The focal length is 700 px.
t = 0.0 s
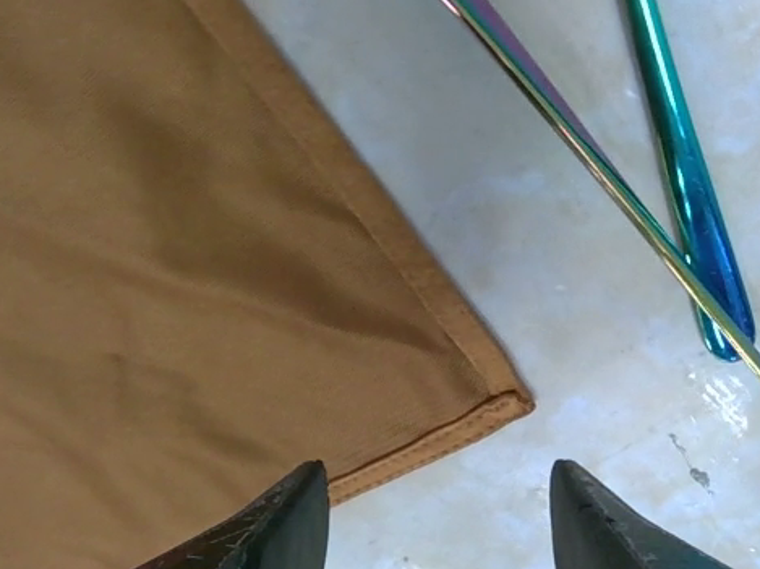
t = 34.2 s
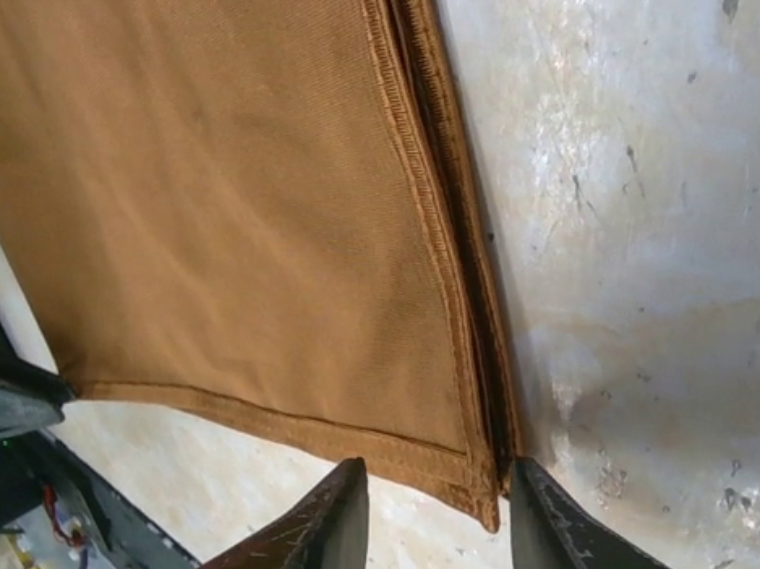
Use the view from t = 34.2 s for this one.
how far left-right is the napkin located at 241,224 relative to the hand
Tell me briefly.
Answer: Best guess: 2.1 inches left.
